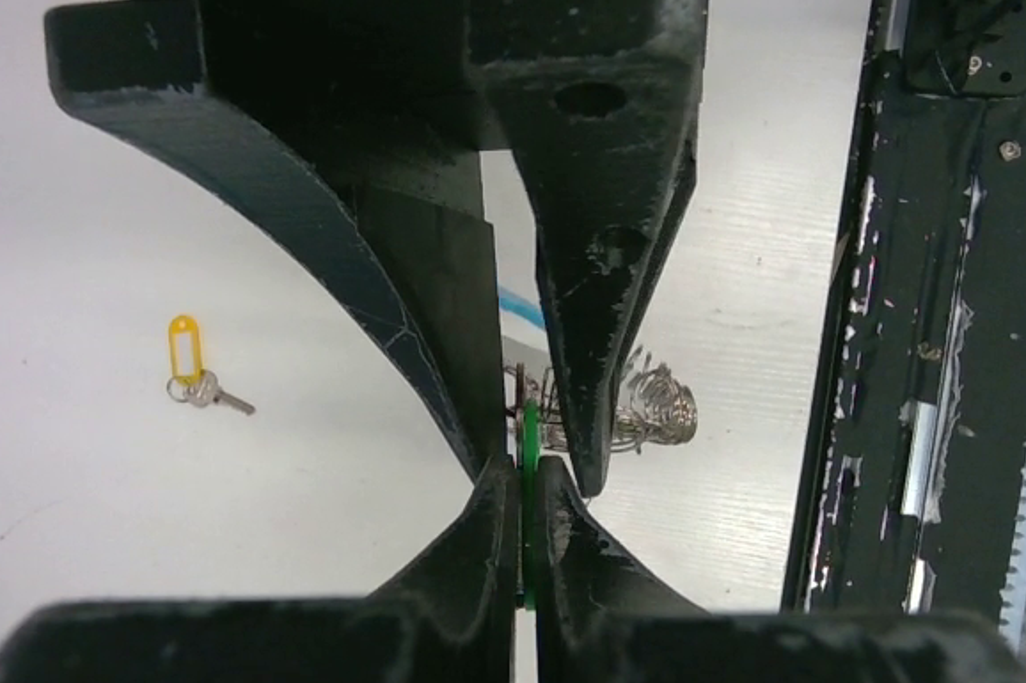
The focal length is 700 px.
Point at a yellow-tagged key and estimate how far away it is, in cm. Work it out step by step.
Pixel: (185, 353)
Edges: (182, 316), (189, 385)
Apparent size = √((189 − 182)² + (385 − 316)²) = 69 px
Physical size ≈ 4.8 cm
Depth = focal length × physical size / apparent size = 700 × 4.8 / 69 = 48.7 cm
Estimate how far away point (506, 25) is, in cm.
6.2
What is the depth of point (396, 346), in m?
0.125
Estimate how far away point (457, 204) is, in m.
0.136
